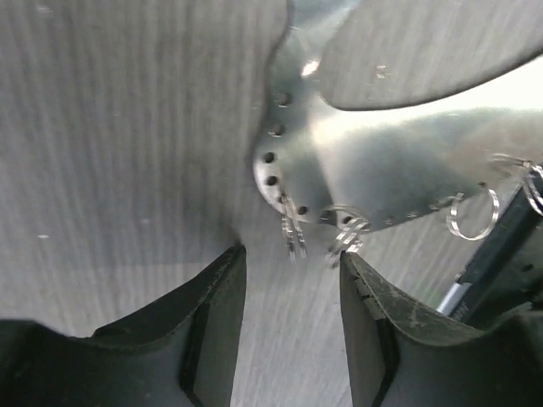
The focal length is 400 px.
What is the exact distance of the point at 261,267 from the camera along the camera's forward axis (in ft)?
0.525

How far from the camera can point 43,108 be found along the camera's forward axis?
102 millimetres

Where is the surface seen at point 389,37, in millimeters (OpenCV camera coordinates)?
(32, -45, 107)

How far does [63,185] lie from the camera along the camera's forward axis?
0.117m

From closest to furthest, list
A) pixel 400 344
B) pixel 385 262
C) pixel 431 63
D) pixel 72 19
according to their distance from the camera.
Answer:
pixel 400 344
pixel 72 19
pixel 431 63
pixel 385 262

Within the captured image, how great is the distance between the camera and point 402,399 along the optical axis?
0.061 metres

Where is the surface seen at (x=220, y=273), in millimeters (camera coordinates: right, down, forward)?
(-14, 20, 114)

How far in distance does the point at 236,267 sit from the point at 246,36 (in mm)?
66

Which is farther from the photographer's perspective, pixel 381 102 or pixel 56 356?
pixel 381 102

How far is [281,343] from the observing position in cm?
20.4

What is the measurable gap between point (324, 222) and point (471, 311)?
0.392 ft

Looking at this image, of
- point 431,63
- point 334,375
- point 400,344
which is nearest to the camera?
point 400,344

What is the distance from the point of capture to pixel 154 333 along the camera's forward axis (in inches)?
2.81

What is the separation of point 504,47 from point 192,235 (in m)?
0.117

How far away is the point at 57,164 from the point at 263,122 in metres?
0.058

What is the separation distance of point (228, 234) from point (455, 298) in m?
0.143

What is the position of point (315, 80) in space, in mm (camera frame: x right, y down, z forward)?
(12, -34, 111)

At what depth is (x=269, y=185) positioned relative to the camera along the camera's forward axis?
0.133 m

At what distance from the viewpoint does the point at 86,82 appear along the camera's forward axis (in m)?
0.100

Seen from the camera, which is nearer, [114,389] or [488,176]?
[114,389]

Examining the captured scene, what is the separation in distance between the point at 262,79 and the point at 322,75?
0.056 feet

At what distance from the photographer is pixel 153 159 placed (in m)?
0.118

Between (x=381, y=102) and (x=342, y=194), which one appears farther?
(x=342, y=194)
